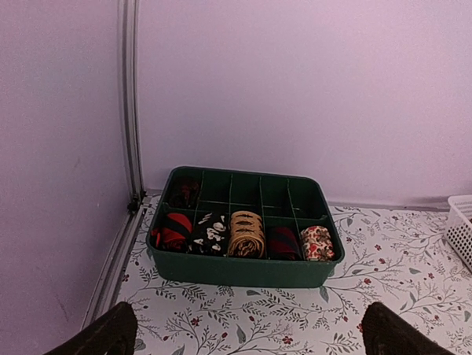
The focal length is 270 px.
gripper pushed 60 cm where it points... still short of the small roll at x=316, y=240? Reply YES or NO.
NO

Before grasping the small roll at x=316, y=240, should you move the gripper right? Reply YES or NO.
YES

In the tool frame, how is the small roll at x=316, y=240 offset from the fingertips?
right: 10.8 cm, down: 17.1 cm, forward: 27.5 cm

